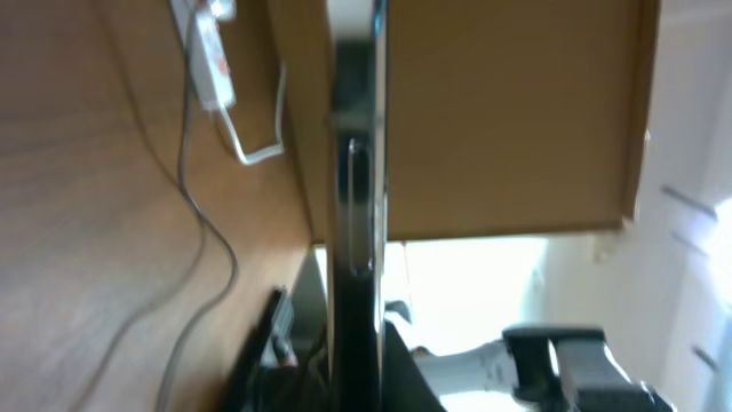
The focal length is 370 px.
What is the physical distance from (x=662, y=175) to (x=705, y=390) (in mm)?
1311

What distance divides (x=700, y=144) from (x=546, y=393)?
2497 mm

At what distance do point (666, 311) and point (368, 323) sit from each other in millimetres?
3296

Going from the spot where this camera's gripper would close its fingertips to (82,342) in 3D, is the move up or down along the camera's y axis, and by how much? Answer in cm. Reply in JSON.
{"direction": "down", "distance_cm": 6.5}

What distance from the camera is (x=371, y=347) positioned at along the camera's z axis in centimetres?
6.0

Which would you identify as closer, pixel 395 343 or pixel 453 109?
pixel 395 343

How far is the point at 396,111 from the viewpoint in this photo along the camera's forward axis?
0.834 meters

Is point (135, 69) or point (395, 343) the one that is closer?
point (395, 343)

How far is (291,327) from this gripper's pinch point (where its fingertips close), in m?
0.595

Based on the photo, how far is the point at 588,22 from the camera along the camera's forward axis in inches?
29.39

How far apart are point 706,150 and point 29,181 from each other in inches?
116.11

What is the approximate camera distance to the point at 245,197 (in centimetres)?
57.6

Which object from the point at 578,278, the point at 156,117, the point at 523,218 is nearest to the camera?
the point at 156,117

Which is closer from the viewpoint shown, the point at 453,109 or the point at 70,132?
the point at 70,132

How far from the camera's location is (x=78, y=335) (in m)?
0.264

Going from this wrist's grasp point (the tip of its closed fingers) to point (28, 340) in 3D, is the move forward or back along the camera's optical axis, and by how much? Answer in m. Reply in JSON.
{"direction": "forward", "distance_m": 0.134}

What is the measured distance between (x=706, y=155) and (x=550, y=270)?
1.118 meters

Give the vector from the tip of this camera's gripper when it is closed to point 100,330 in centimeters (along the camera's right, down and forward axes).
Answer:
(-20.3, 6.1, 18.6)

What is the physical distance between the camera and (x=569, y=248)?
250.3 centimetres

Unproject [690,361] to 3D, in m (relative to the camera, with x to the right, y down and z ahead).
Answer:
(2.025, 0.964, 2.299)

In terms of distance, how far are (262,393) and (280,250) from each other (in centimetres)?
28.9

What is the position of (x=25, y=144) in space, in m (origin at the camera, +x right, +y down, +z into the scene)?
(-0.224, -0.041, 0.242)

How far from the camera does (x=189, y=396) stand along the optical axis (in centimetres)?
38.2

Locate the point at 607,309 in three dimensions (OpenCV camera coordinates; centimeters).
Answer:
(172.8, 73.5, 263.4)

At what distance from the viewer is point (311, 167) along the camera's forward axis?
0.922m

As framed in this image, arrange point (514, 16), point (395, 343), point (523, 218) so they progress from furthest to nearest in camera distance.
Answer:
point (523, 218), point (514, 16), point (395, 343)

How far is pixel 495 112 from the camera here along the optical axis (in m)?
0.821
